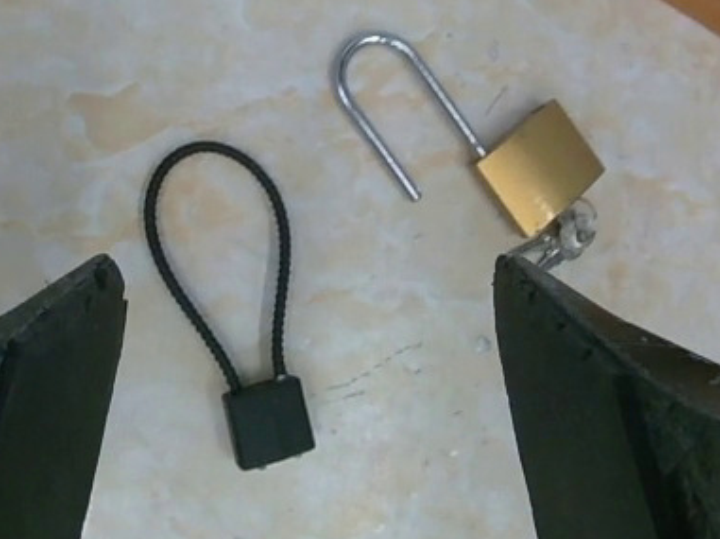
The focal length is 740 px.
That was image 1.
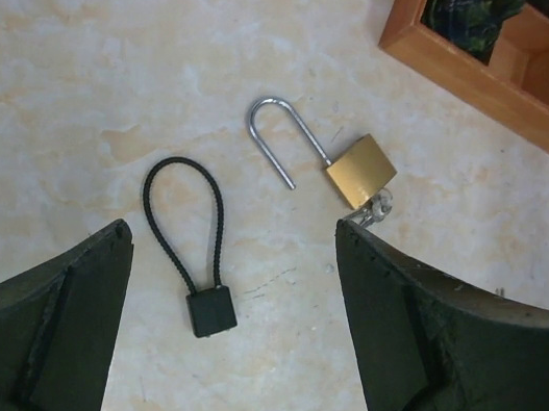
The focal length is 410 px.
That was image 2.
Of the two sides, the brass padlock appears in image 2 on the right.
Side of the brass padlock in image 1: right.
